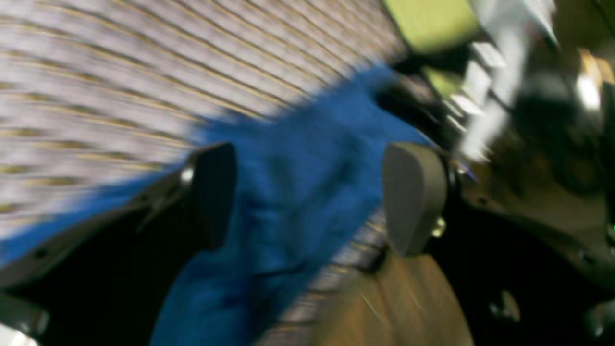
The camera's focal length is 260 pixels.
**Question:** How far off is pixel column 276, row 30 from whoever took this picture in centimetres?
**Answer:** 32.5 centimetres.

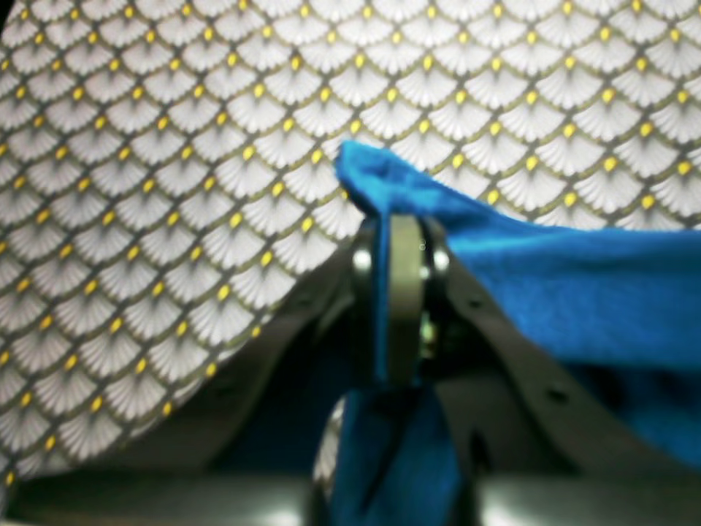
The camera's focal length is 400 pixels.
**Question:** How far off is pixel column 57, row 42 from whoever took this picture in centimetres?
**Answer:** 28.4 centimetres.

